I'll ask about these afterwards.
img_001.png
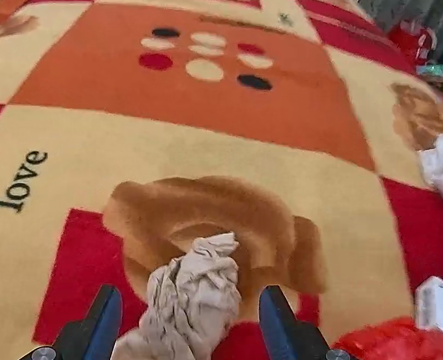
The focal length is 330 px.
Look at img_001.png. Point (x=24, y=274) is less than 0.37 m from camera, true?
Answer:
yes
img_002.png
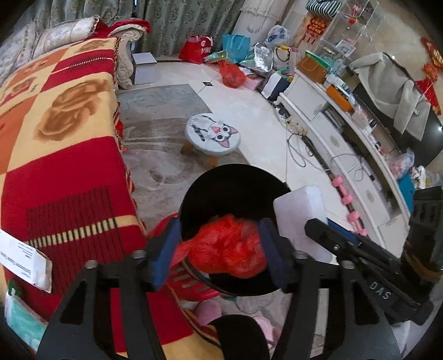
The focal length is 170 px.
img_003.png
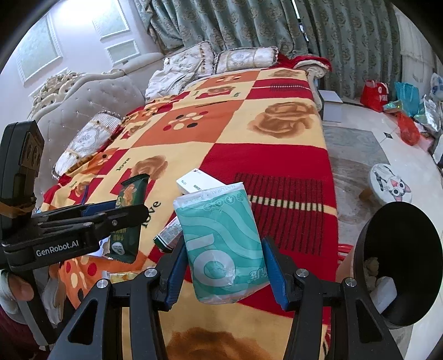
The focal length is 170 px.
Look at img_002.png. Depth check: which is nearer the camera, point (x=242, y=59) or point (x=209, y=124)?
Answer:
point (x=209, y=124)
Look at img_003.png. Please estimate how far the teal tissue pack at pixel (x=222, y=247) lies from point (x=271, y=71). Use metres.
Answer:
0.982 m
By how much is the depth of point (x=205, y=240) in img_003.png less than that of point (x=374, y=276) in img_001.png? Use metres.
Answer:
0.103 m
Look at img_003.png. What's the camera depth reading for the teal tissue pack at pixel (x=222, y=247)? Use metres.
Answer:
0.102 m
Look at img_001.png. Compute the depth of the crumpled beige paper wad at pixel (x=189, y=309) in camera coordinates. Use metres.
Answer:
0.140 m
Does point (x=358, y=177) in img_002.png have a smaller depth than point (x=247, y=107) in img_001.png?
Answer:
no
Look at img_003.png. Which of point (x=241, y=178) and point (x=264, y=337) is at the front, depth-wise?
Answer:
point (x=264, y=337)
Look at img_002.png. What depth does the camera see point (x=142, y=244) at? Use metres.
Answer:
0.163 m
